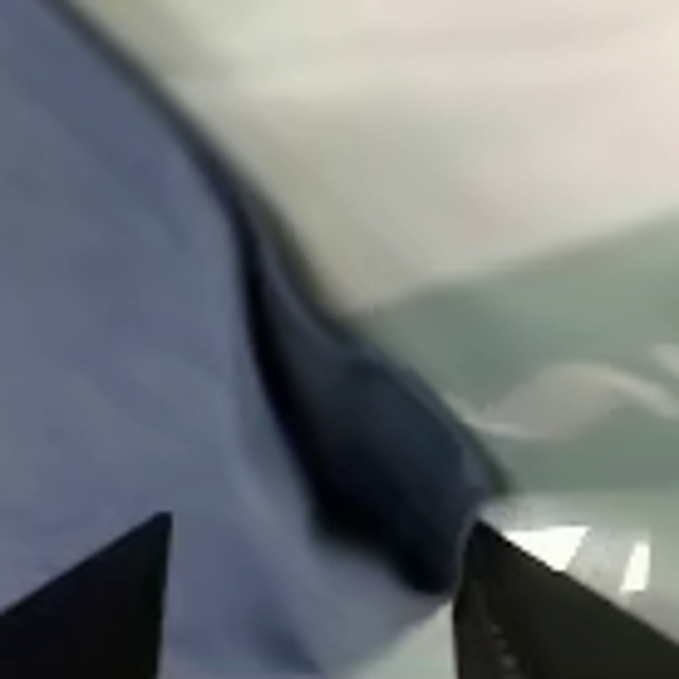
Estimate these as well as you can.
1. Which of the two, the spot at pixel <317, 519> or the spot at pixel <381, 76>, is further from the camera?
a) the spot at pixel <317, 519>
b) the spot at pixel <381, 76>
a
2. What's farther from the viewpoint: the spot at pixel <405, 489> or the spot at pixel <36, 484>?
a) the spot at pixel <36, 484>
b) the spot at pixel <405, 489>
a
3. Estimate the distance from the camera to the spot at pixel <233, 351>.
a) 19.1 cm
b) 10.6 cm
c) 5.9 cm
a
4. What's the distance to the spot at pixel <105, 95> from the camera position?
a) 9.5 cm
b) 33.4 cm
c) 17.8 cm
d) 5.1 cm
c
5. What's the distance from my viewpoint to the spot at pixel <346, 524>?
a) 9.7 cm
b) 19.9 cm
b
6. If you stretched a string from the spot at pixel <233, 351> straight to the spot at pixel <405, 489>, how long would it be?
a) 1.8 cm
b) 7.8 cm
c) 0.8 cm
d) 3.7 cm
d
